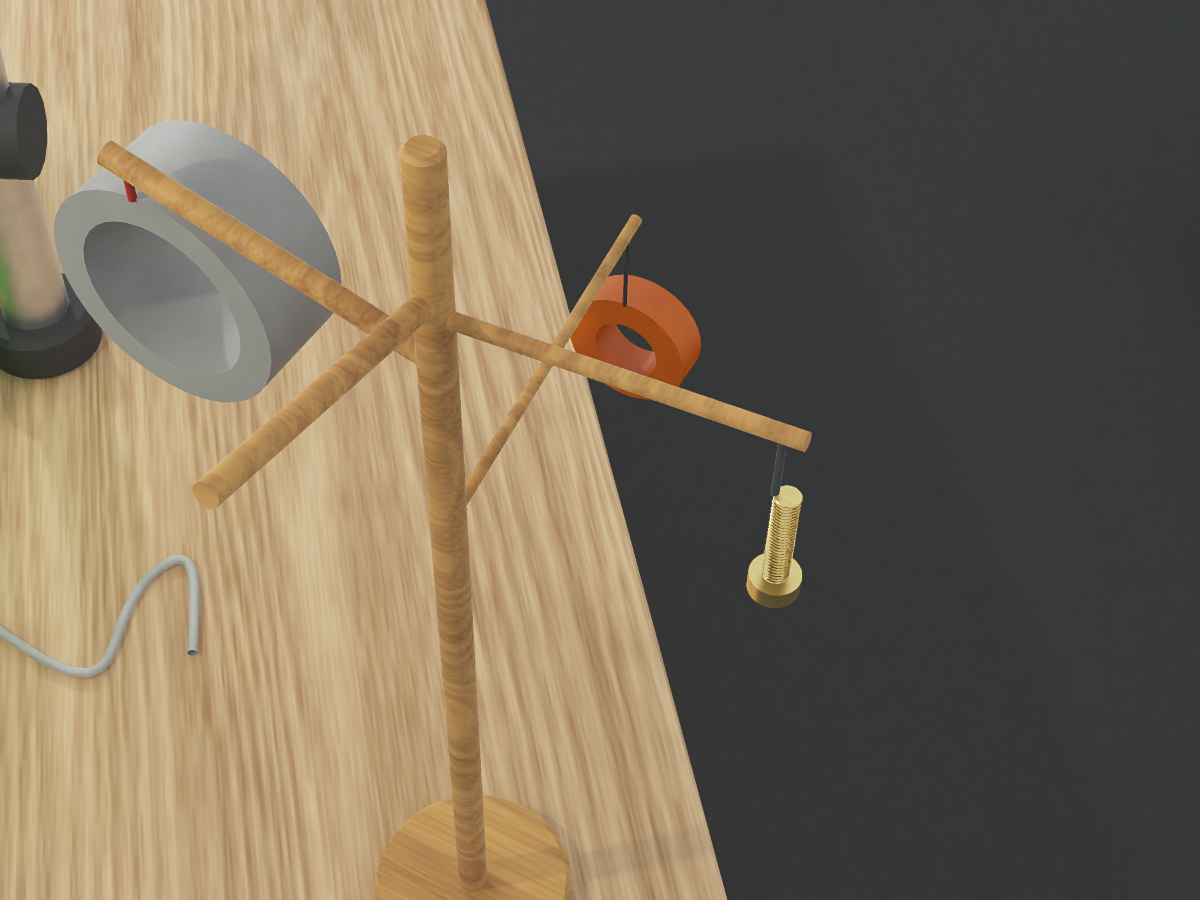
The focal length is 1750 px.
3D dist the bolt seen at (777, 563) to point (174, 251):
1 ft.
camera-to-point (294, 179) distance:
4 ft.
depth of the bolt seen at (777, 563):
2 ft.
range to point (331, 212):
4 ft.
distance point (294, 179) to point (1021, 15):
6 ft.
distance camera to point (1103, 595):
7 ft.
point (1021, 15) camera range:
9 ft.
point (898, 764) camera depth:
6 ft.
